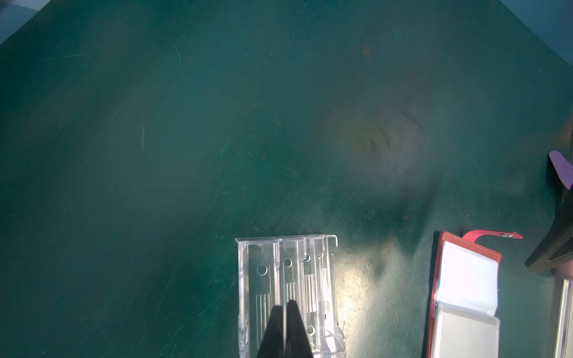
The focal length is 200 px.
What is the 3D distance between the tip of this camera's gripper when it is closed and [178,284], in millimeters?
127

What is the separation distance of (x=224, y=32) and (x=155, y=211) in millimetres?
192

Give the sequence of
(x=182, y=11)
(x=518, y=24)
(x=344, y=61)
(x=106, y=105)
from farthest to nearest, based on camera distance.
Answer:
1. (x=518, y=24)
2. (x=344, y=61)
3. (x=182, y=11)
4. (x=106, y=105)

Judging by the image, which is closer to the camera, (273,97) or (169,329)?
(169,329)

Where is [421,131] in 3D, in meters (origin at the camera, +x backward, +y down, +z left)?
(-0.271, -0.073, -0.188)

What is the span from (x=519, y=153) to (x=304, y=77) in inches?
14.23

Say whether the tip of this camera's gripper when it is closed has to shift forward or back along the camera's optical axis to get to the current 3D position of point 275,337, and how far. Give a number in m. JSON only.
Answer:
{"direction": "back", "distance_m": 0.025}

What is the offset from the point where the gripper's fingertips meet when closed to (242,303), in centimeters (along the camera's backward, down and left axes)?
(-8.9, 4.8, 3.8)

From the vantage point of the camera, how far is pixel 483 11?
341 mm

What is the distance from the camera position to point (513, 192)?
0.979ft

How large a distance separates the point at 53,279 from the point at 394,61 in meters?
0.424

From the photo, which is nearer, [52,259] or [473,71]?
[52,259]

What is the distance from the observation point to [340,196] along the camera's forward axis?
228 mm

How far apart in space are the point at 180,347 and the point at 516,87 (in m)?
0.581

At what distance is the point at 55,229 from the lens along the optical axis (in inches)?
6.34

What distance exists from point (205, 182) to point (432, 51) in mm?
366

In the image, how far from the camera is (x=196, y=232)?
18.6 centimetres

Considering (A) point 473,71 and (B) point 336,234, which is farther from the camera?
(A) point 473,71

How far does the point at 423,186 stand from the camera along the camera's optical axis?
0.258m

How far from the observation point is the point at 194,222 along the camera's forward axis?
18.7 centimetres

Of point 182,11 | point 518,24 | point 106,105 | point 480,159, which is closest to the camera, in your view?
point 106,105

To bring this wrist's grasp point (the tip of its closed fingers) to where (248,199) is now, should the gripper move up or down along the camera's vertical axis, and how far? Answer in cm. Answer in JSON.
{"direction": "up", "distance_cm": 4.0}

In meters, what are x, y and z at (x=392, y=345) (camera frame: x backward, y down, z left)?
(-0.219, 0.161, -0.120)

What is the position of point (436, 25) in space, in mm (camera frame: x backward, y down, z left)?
(-307, -235, -235)

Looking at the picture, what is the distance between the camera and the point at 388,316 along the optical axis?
0.222 meters

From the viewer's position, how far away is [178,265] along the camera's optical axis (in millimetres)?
179

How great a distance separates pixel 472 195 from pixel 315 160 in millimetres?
236
